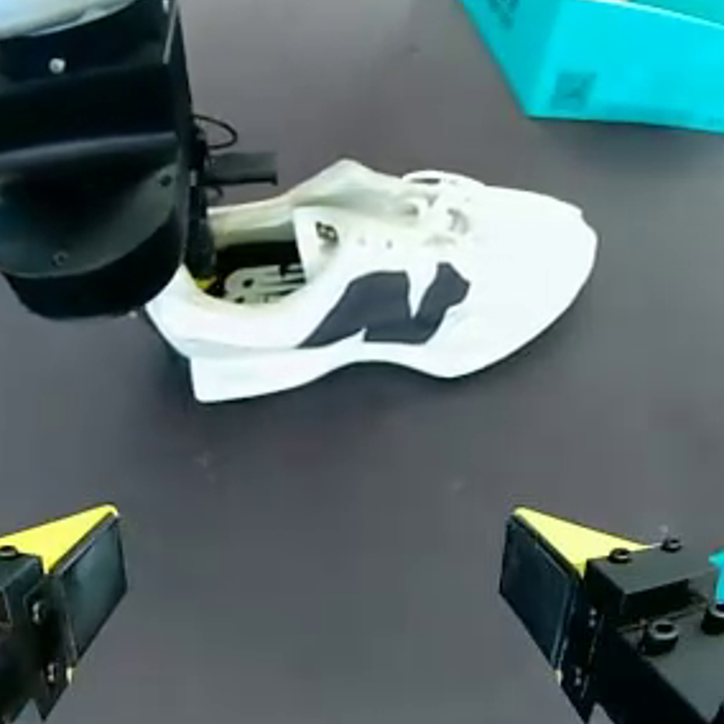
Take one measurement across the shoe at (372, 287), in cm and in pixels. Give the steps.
Physical size ~ 11.3 cm
Edges: (359, 167), (380, 360)
Size in pixels = sqrt((380 - 359)**2 + (360 - 167)**2) = 194 px
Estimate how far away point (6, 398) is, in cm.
33.6
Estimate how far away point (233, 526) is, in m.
0.296
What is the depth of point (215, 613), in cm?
27.2
